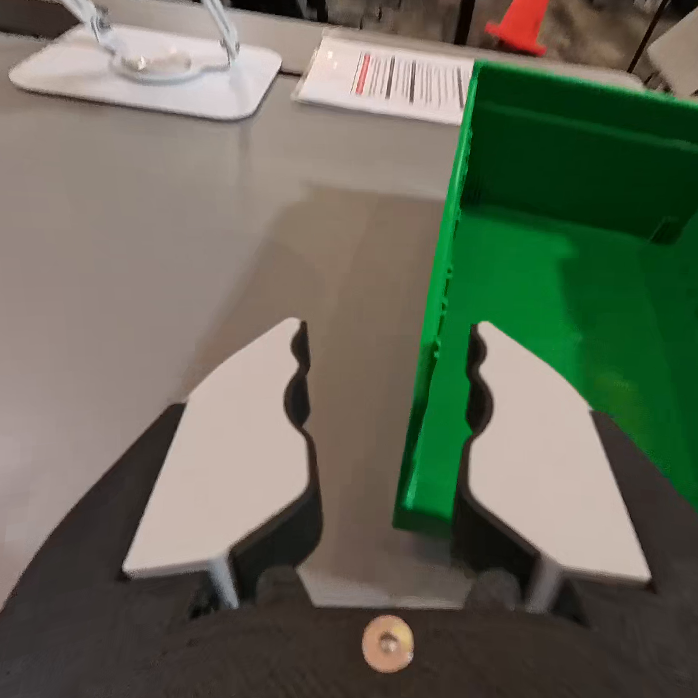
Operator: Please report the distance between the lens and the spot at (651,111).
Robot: Looks like 27.2 centimetres.
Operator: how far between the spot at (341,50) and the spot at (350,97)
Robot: 13.1 centimetres
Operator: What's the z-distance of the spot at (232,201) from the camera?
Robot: It's 34.3 centimetres away.
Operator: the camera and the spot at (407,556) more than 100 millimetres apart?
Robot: yes
